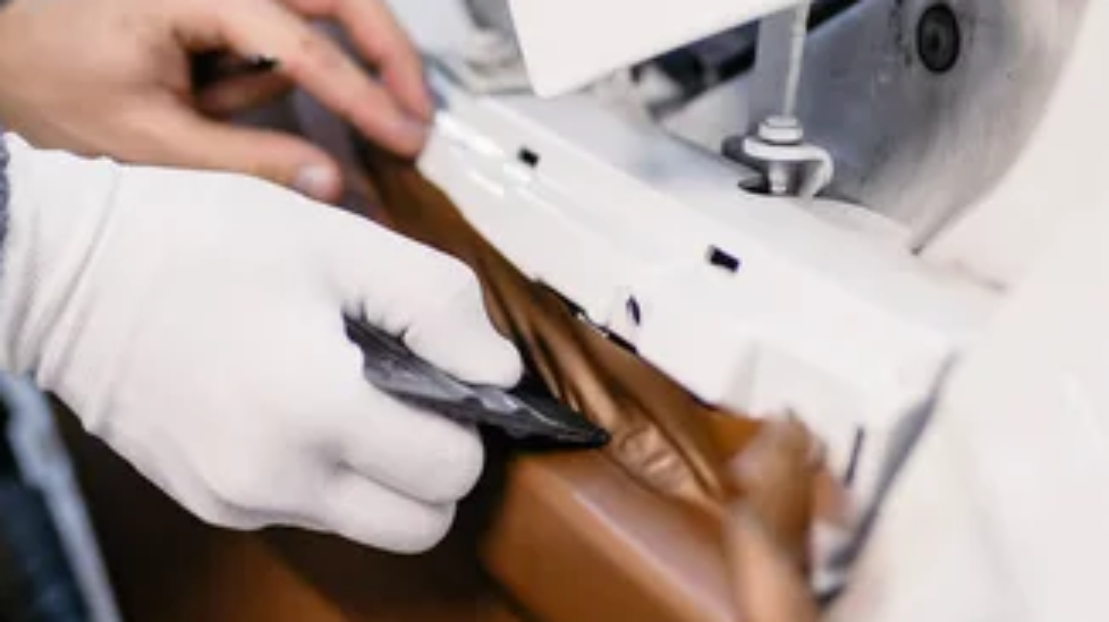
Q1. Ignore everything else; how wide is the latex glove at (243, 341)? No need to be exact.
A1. 106 millimeters

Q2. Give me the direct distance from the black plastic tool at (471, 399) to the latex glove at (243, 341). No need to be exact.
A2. 80 millimeters

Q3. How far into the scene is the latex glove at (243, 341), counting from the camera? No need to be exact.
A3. 628 millimeters

